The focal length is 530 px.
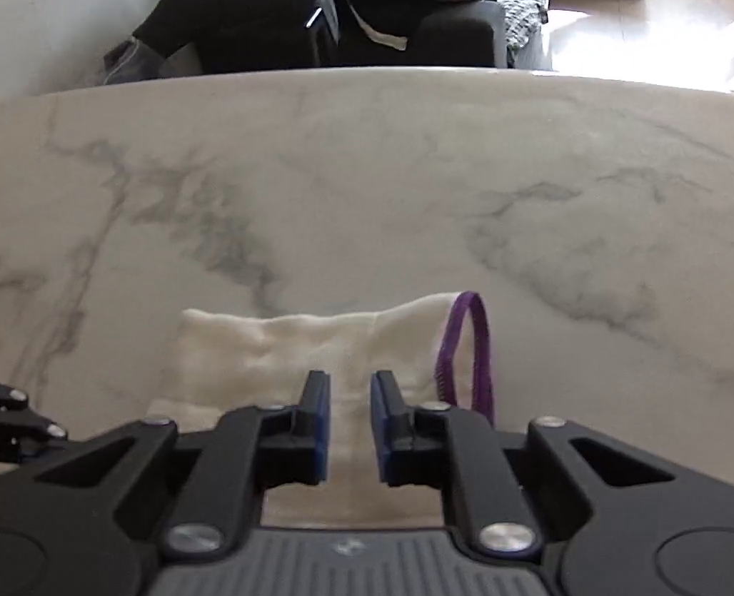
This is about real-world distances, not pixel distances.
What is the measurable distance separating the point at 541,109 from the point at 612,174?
0.288 feet

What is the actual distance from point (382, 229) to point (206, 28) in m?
1.044

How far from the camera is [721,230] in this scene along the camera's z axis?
244mm

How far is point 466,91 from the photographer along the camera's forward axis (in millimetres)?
381

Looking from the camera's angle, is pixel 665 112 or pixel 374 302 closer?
pixel 374 302

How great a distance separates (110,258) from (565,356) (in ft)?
0.909

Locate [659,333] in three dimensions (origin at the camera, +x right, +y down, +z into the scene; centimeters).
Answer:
(13.1, 1.8, 21.3)

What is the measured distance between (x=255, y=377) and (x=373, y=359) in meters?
0.046

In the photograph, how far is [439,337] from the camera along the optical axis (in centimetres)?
20.4

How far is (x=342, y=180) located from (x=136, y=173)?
0.180 meters

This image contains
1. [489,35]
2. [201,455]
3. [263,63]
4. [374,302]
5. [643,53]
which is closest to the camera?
[201,455]

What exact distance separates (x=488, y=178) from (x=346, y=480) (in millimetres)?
206

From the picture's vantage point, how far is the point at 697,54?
189.4cm

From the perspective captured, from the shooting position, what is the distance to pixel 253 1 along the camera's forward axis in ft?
3.248

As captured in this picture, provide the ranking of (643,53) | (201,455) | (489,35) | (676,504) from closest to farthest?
1. (676,504)
2. (201,455)
3. (489,35)
4. (643,53)

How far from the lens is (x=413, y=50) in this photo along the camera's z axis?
104.4 cm

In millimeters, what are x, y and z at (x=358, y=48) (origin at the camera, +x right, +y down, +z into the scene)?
(-17, -536, 1057)

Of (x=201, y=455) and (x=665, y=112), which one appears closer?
(x=201, y=455)

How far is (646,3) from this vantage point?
7.677ft

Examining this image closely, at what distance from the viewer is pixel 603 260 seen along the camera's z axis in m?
0.247

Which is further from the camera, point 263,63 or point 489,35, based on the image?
point 263,63

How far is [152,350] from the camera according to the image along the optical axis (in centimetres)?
25.8

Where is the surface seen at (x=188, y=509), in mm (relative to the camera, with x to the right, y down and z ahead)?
(-23, 28, 64)
